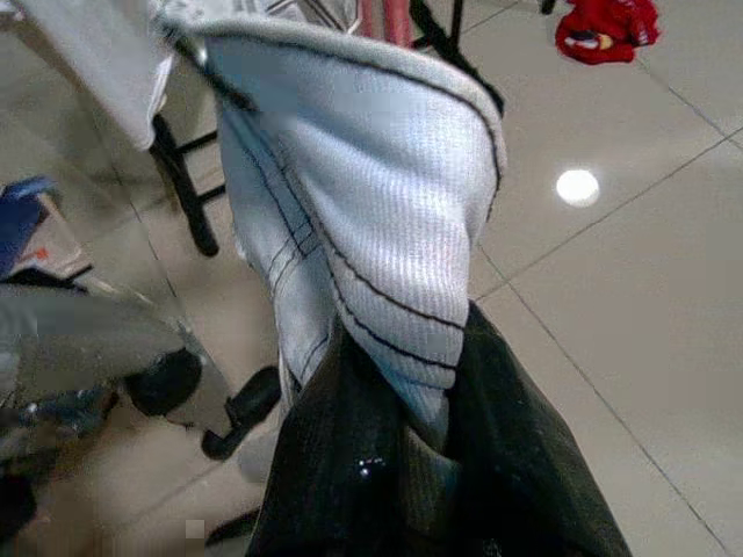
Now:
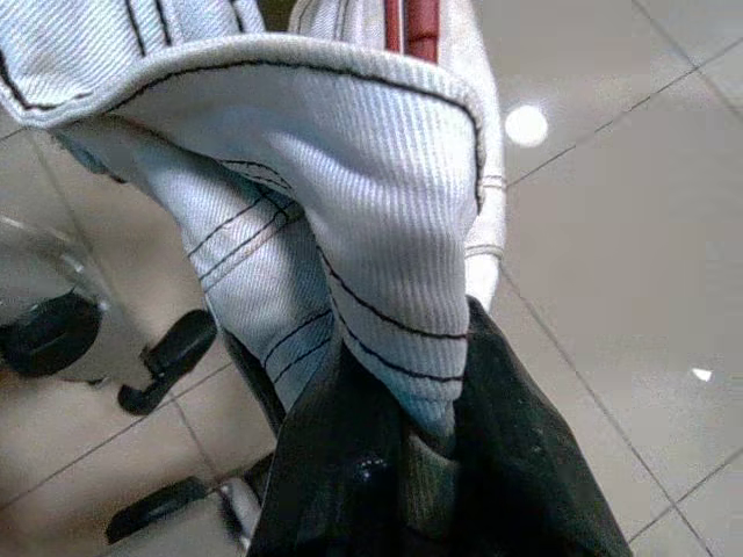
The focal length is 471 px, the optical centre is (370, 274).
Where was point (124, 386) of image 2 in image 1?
[208, 433]
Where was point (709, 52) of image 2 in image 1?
[740, 121]
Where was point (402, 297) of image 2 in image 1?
moved
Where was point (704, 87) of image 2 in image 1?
[733, 155]
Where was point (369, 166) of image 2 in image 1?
moved
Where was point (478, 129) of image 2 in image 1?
on the gripper
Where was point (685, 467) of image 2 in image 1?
out of view
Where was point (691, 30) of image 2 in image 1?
[719, 103]
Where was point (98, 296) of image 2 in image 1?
[200, 352]
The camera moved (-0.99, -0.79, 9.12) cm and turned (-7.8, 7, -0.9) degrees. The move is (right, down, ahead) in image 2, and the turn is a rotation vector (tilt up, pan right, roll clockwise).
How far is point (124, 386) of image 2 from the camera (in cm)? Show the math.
Same point in image 1: (208, 433)
Lens distortion: small
With the camera's turn undone = (208, 433) rotated by (7.8, -7, 0.9) degrees = (146, 367)
Parallax in x = 146 − 124 = 22 px
Pixels from centre = 146 − 370 = -224 px
Depth = (focal length × move right − pixels from centre × move ahead) / parallax = (471 × (-0.99) − (-224) × 9.12) / 22 = (-466.29 − (-2042.88)) / 22 = 1576.59 / 22 = 71.7 cm
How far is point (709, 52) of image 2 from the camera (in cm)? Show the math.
Same point in image 1: (740, 121)
Lens distortion: small
With the camera's turn undone = (740, 121) rotated by (7.8, -7, 0.9) degrees = (673, 68)
Parallax in x = 673 − 709 = -36 px
Pixels from centre = 673 − 370 = 303 px
Depth = (focal length × move right − pixels from centre × move ahead) / parallax = (471 × (-0.99) − 303 × 9.12) / (-36) = (-466.29 − 2763.36) / (-36) = -3229.65 / (-36) = 89.7 cm
